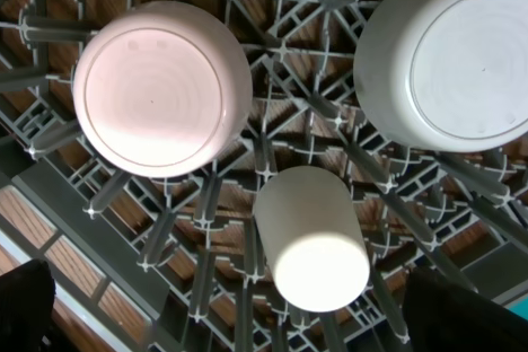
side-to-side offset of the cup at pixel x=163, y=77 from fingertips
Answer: left: 1.5 in
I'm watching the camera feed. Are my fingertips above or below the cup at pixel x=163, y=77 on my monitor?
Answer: below
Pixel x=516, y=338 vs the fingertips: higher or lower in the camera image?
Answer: lower
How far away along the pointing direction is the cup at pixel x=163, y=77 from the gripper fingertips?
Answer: 5.2 in
